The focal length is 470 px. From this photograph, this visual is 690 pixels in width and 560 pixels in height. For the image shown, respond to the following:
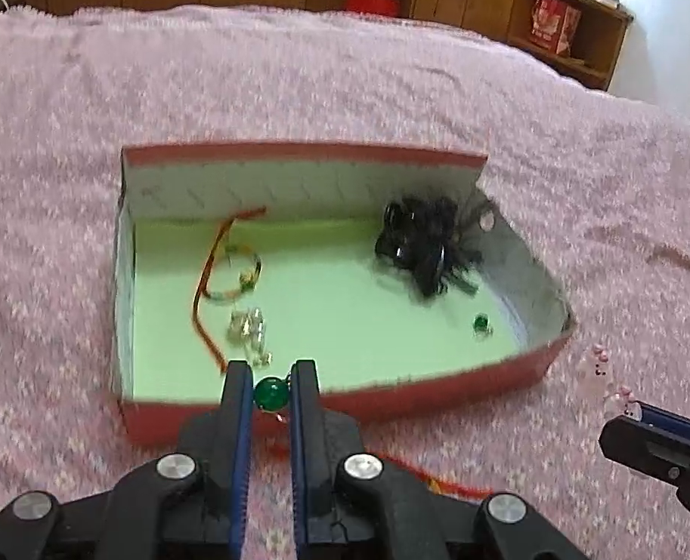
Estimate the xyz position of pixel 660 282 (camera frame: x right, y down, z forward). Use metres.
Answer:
(0.344, 0.006, 0.419)

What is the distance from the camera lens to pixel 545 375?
306 mm

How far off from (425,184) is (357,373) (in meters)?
0.161

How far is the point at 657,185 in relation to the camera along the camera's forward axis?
560 millimetres

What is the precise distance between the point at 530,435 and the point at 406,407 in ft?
0.298

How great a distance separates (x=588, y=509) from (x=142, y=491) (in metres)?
0.269

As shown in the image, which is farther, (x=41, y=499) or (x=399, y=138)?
(x=399, y=138)

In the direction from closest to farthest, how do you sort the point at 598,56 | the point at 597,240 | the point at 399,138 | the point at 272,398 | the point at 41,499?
the point at 41,499 < the point at 272,398 < the point at 597,240 < the point at 399,138 < the point at 598,56

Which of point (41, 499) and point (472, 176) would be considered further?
point (472, 176)

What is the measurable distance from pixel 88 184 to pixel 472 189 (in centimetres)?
33.2

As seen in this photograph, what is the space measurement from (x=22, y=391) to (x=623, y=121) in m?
0.838

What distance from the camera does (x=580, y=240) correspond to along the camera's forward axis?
43.5 cm

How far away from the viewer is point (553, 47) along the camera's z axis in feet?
6.292

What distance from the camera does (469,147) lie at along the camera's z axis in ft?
1.713

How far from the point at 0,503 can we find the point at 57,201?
10.41 inches

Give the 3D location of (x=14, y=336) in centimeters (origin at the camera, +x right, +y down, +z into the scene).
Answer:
(-19.5, 3.6, 22.5)

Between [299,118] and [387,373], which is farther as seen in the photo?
[299,118]

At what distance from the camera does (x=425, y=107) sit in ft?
1.872

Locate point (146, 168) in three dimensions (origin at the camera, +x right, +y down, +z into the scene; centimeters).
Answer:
(-12.5, -7.2, 27.2)

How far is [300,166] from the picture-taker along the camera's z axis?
12.31 inches

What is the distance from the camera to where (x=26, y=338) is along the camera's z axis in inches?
8.92

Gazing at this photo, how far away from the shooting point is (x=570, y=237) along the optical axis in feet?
1.450

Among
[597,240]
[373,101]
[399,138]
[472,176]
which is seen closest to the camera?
[472,176]
